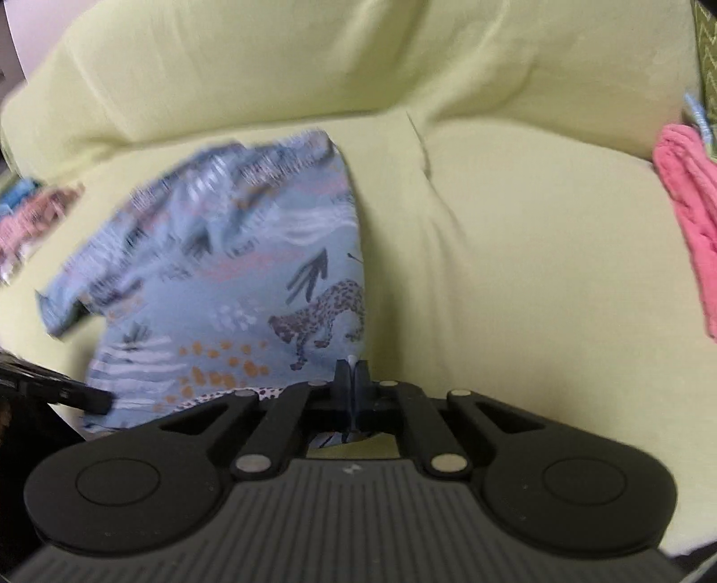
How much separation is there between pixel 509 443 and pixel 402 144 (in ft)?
1.329

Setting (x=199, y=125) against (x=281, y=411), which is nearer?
(x=281, y=411)

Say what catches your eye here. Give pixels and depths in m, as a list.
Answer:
- pale yellow-green sofa (516, 251): 0.243 m

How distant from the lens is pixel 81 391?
174 millimetres

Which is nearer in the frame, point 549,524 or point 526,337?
point 549,524

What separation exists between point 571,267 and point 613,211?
0.366 feet

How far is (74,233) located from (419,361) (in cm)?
59.8

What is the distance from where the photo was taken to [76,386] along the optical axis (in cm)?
17.4

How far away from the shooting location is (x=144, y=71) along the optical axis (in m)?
0.500

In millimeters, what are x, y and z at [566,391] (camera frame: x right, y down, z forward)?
(130, 61, 165)

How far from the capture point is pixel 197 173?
368 millimetres

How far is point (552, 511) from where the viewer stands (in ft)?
0.132

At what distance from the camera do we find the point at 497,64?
0.347 metres

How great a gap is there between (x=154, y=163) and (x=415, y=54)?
51.6 centimetres

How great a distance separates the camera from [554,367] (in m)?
0.177

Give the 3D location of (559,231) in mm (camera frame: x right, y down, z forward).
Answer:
(181, -51, 248)

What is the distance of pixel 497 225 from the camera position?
26.5 cm

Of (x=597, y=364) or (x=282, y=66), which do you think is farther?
(x=282, y=66)
